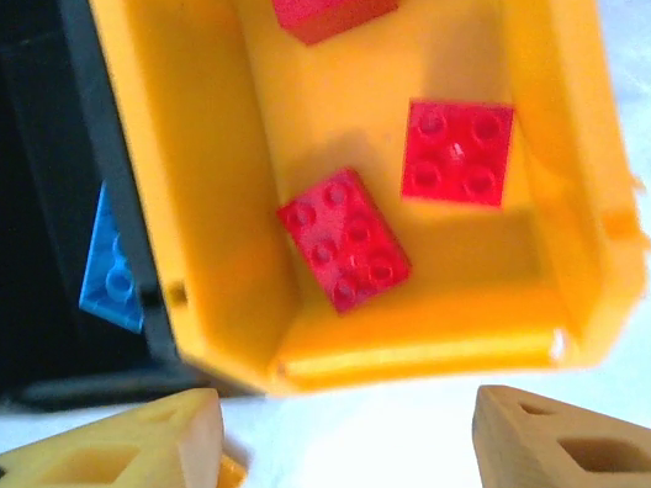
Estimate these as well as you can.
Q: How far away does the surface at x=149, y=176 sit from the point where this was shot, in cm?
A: Approximately 13.5 centimeters.
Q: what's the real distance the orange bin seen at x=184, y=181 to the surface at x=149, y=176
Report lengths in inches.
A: Approximately 0.4 inches.
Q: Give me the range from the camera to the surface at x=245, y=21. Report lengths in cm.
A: Approximately 19.5 centimeters.
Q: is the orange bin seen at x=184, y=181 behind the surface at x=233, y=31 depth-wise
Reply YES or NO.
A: NO.
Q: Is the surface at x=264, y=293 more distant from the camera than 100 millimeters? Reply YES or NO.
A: YES.
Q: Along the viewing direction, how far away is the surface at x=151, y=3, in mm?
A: Approximately 142 millimeters.
